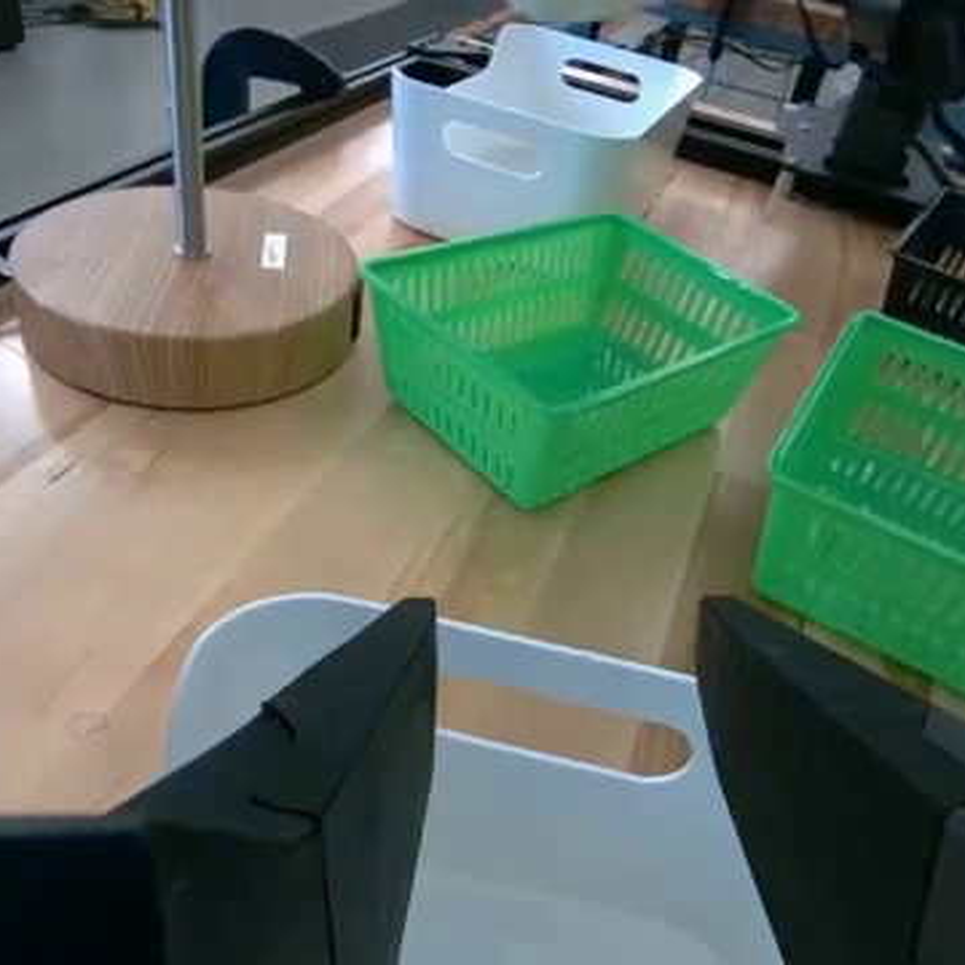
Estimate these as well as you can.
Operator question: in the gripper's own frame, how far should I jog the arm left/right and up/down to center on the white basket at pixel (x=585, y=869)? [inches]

0.4 inches right / 4.0 inches down

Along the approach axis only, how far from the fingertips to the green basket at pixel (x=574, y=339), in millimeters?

335 millimeters

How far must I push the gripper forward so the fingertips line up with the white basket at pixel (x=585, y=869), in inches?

2.7 inches

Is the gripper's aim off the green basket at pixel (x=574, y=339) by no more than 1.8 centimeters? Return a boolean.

false

